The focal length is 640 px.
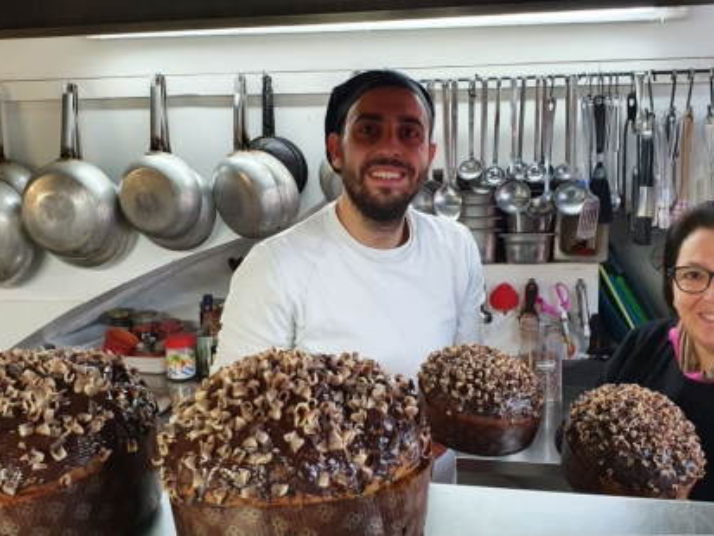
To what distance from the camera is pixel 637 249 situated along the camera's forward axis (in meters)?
2.67

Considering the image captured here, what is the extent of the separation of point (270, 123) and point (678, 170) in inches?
56.3

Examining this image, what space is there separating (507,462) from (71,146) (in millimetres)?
1801

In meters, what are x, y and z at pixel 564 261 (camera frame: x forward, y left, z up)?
(2.32, -0.76, 0.02)

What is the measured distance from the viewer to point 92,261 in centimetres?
242

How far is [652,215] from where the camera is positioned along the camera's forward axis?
7.12 feet

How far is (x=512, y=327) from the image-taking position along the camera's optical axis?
234 cm

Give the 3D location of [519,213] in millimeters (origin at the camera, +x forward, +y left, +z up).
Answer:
(2303, -588, 197)

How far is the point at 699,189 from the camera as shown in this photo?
84.7 inches

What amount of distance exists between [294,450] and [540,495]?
31 centimetres

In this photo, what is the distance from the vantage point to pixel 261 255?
4.87 feet

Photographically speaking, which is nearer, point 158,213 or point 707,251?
point 707,251

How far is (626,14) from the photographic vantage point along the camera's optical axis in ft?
6.59

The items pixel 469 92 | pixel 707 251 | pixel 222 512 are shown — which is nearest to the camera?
pixel 222 512

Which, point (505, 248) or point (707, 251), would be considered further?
point (505, 248)

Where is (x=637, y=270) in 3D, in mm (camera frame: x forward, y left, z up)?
(2693, -1188, -11)

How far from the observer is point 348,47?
2228 millimetres

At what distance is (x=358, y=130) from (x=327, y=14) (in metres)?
0.85

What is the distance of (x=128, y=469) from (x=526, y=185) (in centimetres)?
190

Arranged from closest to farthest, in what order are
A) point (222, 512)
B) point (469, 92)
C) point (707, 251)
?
1. point (222, 512)
2. point (707, 251)
3. point (469, 92)

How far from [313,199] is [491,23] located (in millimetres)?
864

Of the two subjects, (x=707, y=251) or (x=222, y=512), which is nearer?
(x=222, y=512)

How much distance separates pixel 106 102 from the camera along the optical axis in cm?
239
